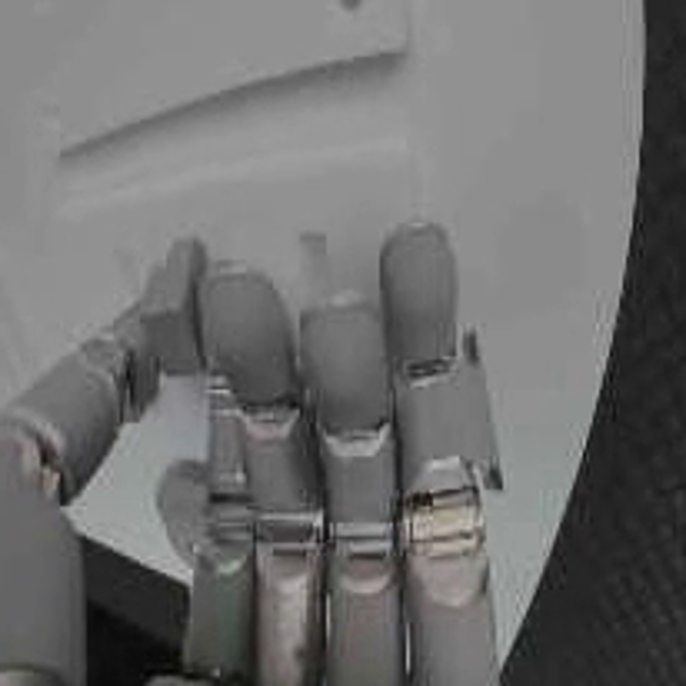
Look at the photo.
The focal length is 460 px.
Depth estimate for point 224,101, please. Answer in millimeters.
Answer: 113mm
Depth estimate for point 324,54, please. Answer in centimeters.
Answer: 9.5cm
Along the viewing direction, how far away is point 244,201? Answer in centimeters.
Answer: 11.7cm
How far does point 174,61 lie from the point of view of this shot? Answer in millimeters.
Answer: 103mm
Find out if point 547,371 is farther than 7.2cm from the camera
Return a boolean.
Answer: True
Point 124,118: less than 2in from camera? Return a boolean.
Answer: False
